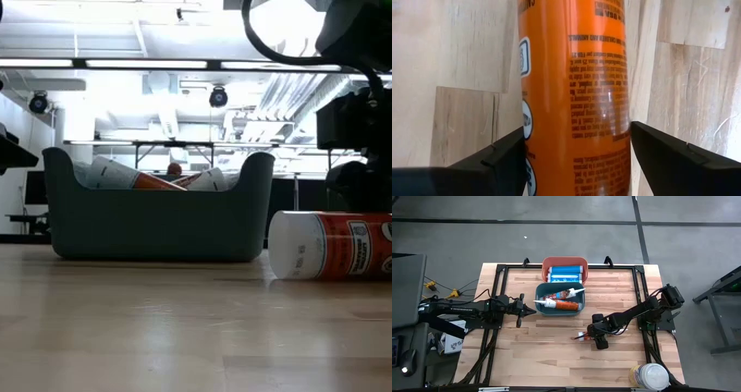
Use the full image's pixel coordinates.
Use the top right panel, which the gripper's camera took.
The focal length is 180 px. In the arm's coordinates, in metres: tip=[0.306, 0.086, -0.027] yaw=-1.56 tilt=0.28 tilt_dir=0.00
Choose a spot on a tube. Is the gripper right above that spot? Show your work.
Tube: at (575, 82)
Spot straight below the gripper: (588, 128)
Gap right in the image ~ -0.010 m
Gap up in the image ~ 0.028 m
Image right, in the arm's axes = (cos(yaw), sin(yaw)) = (cos(-1.56), sin(-1.56)) = (0.011, -1.000)
Image up, in the arm's axes = (-sin(yaw), cos(yaw)) = (1.000, 0.011)
Move = gap right * image right + gap up * image up = -0.010 * (0.011, -1.000) + 0.028 * (1.000, 0.011) = (0.028, 0.010) m
Target = tip + move = (0.306, 0.086) + (0.028, 0.010) = (0.334, 0.096) m
Distance to move = sqrt(0.028**2 + 0.010**2) = 0.030 m
Lined up (within 0.02 m)? 0.030 >= 0.02, so no
